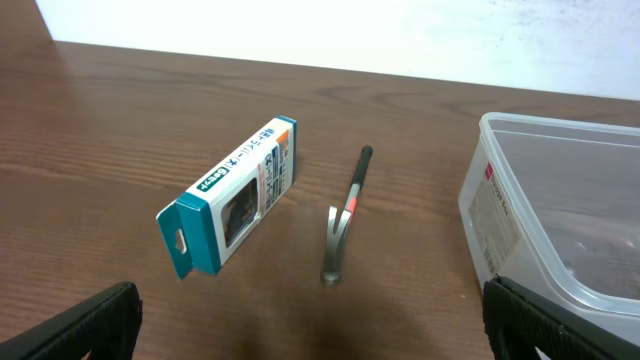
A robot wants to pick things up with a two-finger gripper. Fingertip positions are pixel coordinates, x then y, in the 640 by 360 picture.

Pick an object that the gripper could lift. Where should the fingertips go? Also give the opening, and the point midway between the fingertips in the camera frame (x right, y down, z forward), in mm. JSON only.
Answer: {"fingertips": [[311, 240], [358, 250]], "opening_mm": 38, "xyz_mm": [10, 51, 255]}

